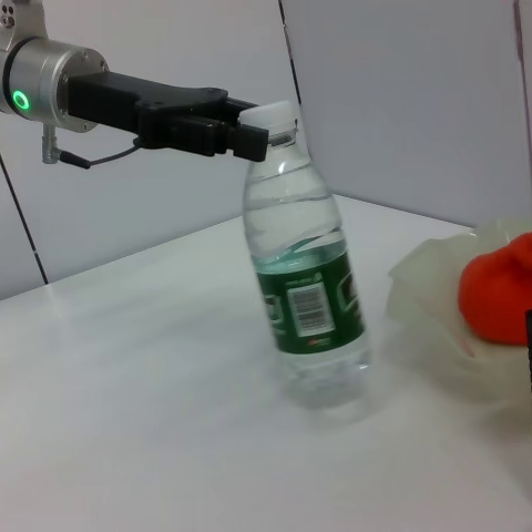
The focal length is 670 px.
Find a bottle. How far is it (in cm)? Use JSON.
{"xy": [292, 215], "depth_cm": 42.6}
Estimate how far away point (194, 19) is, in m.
0.844
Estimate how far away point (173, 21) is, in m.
0.834
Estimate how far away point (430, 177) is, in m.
0.720
